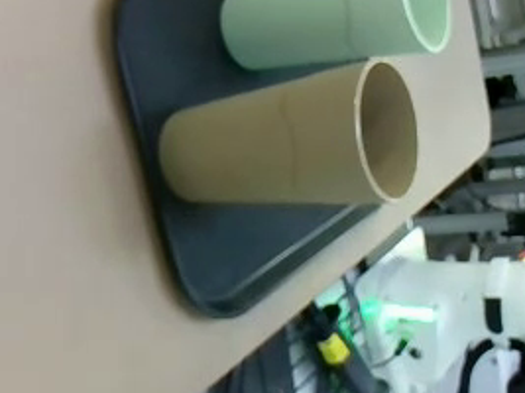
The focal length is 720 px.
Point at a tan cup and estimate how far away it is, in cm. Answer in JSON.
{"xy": [327, 136], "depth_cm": 39.3}
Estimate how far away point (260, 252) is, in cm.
56.9
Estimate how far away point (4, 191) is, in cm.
37.4
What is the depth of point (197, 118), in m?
0.458
